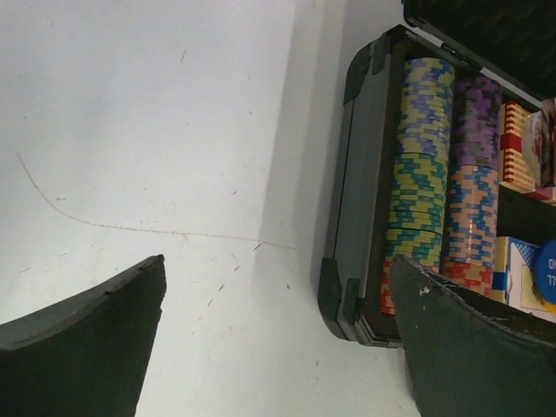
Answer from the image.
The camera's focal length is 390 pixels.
Which way must you shift to be aligned with the blue round button: left or right?
=> Right
How far past the fingertips, in the pointing direction, is the blue round button? I need it in centimeters.
=> 7.6 centimeters
